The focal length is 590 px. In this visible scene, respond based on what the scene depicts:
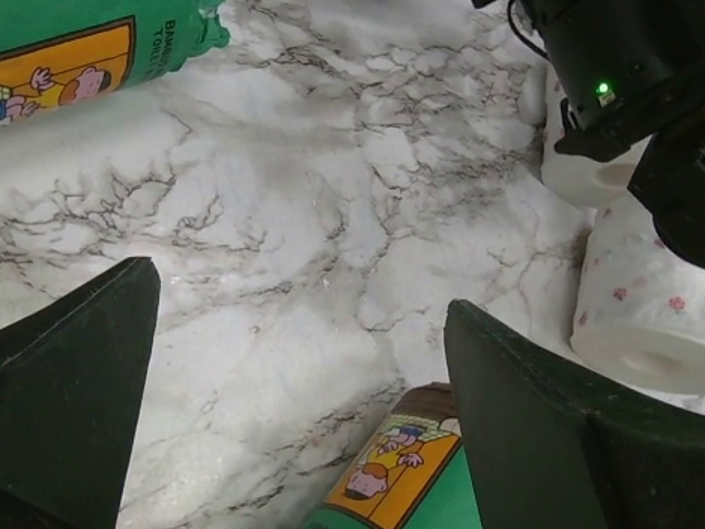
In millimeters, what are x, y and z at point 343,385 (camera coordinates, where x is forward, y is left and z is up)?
(327, 5, -66)

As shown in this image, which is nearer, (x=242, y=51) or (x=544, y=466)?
(x=544, y=466)

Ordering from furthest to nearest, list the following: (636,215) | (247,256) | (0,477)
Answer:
(636,215)
(247,256)
(0,477)

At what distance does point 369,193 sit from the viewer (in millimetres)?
357

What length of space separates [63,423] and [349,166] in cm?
27.7

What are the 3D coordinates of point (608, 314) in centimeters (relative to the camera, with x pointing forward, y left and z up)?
(41.5, -17.5, -3.4)

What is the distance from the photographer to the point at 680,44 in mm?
236

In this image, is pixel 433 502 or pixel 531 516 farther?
pixel 433 502

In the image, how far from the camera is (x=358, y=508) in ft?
0.829

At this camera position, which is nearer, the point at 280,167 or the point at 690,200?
the point at 690,200

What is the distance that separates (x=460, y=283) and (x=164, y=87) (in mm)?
223

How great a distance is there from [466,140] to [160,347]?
26.2cm

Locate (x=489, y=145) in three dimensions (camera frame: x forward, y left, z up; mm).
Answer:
(435, -100, 88)

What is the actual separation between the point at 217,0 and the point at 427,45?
18.6cm

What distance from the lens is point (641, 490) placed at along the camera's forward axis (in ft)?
0.235

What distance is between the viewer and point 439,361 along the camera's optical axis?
37.5 centimetres

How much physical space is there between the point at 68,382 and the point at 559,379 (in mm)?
77

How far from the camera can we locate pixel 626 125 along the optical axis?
256 millimetres

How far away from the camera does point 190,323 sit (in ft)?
0.907

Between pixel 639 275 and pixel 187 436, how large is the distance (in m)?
0.317

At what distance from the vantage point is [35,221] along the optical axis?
23.9 centimetres

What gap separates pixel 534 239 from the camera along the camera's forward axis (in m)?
0.453

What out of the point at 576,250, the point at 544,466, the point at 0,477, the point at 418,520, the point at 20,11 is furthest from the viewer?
the point at 576,250
